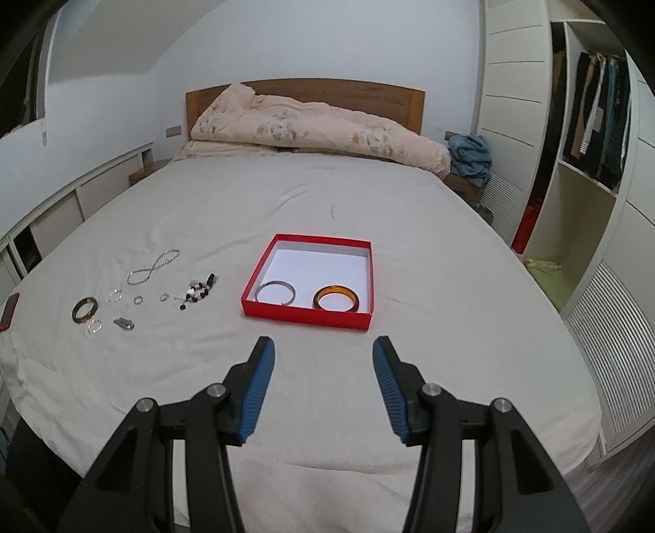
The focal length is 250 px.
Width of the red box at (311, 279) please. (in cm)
About 21.9 centimeters, judging by the image.

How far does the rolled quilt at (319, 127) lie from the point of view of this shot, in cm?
The depth is 127.7 centimeters.

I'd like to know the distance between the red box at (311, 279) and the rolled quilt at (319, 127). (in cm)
About 118.0 centimeters.

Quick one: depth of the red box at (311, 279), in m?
About 0.475 meters from the camera.

